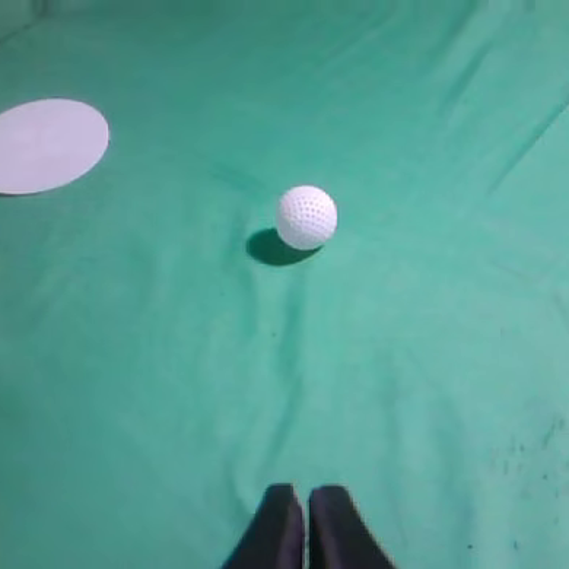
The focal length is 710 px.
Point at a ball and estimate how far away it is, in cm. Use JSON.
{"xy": [307, 219], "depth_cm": 44.7}
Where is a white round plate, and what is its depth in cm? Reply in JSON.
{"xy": [37, 146], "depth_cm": 61.8}
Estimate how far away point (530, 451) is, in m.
0.342
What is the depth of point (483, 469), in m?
0.340
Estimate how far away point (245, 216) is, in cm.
51.1
